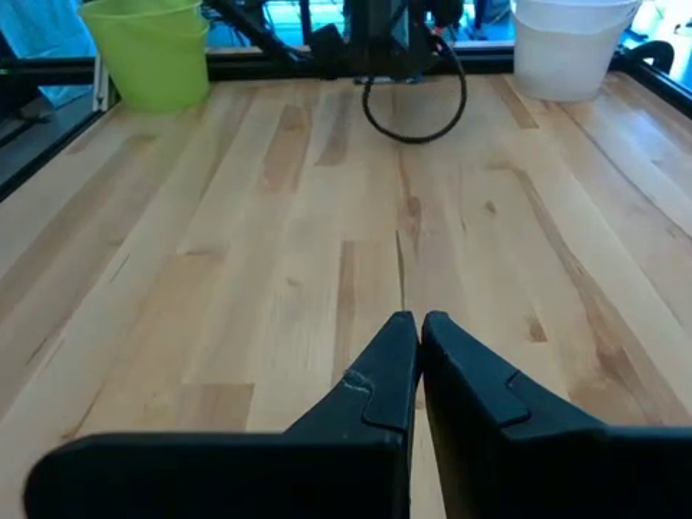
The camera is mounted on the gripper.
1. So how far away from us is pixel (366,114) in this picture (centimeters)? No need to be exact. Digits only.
58
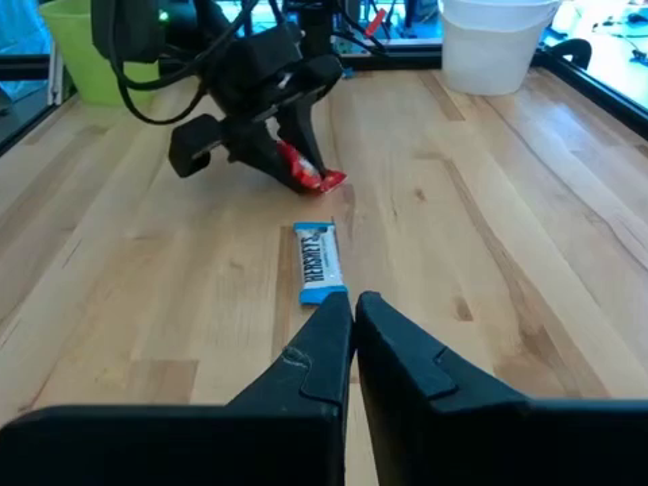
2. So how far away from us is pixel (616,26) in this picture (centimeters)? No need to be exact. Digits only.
350
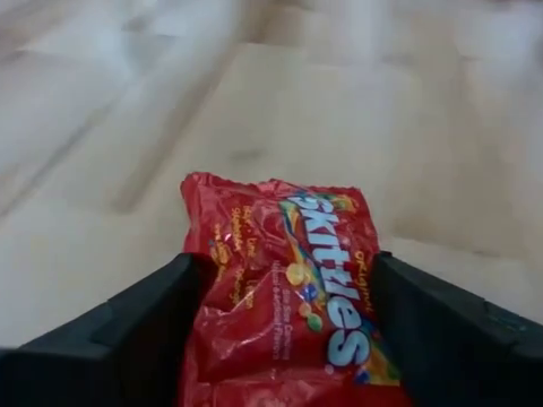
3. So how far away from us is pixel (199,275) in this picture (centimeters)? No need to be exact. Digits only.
10
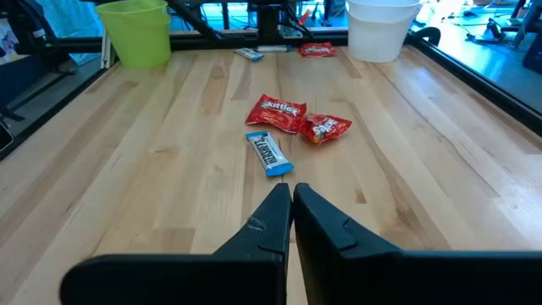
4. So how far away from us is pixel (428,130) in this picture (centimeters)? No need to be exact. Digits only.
40
